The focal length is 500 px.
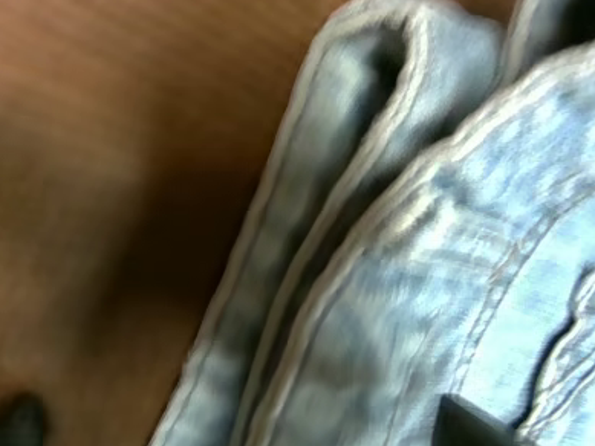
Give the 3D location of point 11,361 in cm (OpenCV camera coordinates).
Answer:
(-5.2, 2.5, 8.4)

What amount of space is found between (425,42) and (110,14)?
55mm

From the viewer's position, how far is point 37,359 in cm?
8.7

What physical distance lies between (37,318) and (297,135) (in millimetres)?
60

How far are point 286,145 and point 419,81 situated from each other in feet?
0.090

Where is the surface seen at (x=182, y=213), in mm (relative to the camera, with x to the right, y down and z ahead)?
(-22, -2, 93)

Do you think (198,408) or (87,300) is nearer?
(87,300)

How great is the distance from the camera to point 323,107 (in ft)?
0.321

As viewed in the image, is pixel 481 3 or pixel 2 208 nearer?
pixel 2 208

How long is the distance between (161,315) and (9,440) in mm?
35

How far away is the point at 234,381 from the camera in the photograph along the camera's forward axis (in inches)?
4.32

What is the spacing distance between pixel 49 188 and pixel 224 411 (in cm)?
6.6

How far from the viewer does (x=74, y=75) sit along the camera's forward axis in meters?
0.074

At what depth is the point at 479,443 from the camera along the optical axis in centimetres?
7.9

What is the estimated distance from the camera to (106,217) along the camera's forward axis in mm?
85

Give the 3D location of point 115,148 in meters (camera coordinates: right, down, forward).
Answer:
(-0.031, -0.013, 0.082)

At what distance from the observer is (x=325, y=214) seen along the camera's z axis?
0.334 feet

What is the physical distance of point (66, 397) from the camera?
9.3 centimetres

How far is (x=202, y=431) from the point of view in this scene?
114 millimetres

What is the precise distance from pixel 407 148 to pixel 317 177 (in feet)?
0.062
